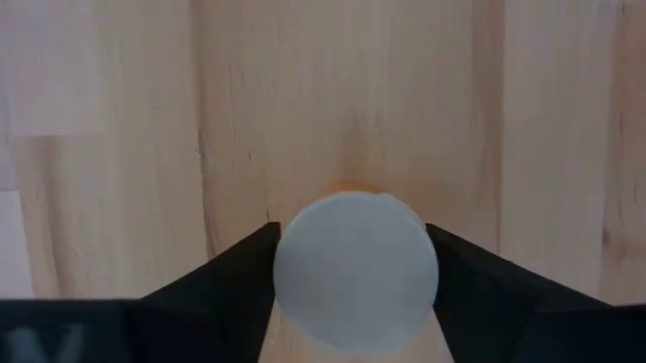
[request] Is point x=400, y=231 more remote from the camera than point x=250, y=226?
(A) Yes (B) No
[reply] (B) No
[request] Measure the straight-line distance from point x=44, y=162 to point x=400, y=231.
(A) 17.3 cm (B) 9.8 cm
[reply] (A) 17.3 cm
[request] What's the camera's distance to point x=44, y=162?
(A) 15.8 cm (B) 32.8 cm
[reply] (A) 15.8 cm
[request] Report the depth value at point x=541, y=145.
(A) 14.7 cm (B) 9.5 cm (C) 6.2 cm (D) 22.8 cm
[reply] (A) 14.7 cm
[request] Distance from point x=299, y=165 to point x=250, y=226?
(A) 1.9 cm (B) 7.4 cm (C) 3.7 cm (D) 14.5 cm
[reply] (C) 3.7 cm
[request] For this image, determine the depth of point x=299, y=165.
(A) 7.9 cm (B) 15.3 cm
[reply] (B) 15.3 cm
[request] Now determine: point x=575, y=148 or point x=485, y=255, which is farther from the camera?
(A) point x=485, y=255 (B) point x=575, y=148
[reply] (B) point x=575, y=148
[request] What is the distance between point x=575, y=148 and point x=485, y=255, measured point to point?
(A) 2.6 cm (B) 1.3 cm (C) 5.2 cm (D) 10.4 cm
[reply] (D) 10.4 cm
